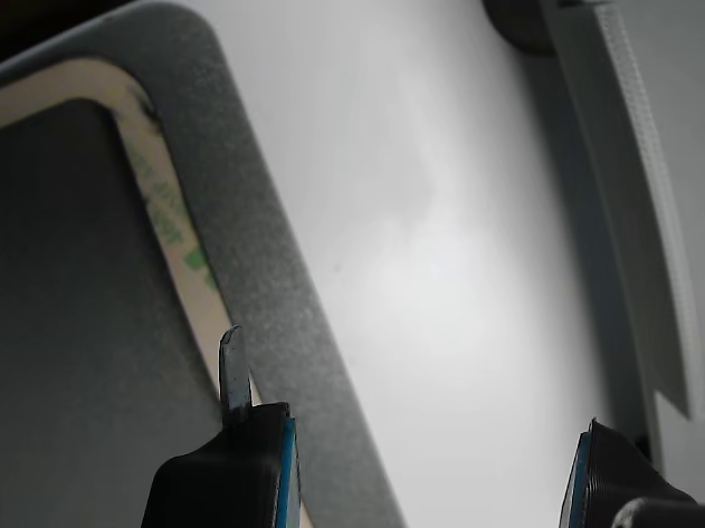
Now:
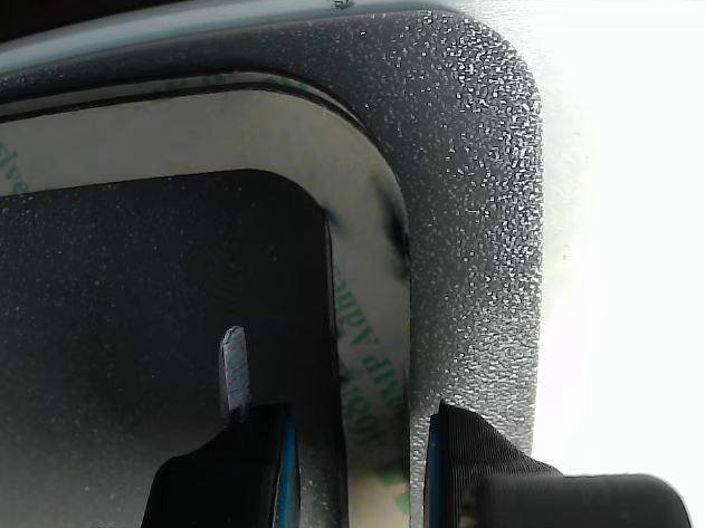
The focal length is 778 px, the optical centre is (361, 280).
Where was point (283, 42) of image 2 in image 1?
[87, 38]
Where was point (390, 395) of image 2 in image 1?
[177, 207]
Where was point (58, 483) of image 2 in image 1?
[17, 344]
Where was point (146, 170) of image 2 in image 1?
[29, 112]
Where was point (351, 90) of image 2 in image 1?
[124, 52]
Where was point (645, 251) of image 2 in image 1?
[325, 96]
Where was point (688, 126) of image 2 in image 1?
[328, 14]
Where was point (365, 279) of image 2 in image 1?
[144, 140]
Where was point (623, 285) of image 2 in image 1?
[318, 121]
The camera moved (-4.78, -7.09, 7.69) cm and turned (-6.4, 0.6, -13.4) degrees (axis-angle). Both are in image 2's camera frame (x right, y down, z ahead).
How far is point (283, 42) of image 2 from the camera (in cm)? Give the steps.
In image 1: (87, 38)
Lens distortion: too large to triangulate
Estimated depth: about 10.7 cm
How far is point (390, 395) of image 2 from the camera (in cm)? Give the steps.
In image 1: (177, 207)
Lens distortion: small
Without the rotation = (177, 207) rotated by (6.4, -0.6, 13.4) degrees = (197, 76)
Parallax in y = 76 - 395 = -319 px
Pixels from centre = 76 - 280 = -204 px
Depth = (focal length * move down - pixels from centre * move ahead) / parallax = (778 * (-7.09) - (-204) * 7.69) / (-319) = (-5516.02 - (-1568.76)) / (-319) = -3947.26 / (-319) = 12.4 cm
